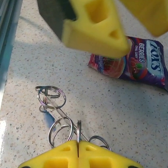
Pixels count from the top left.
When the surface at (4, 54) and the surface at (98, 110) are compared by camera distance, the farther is the surface at (4, 54).
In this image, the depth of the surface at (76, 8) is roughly 0.074 meters.
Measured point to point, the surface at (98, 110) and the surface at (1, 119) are 0.159 meters apart.
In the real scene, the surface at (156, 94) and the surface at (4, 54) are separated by 0.323 meters, point to point.
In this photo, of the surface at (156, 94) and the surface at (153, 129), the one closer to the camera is the surface at (153, 129).
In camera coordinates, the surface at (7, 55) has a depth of 0.328 meters.
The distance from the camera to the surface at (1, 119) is 0.241 meters.
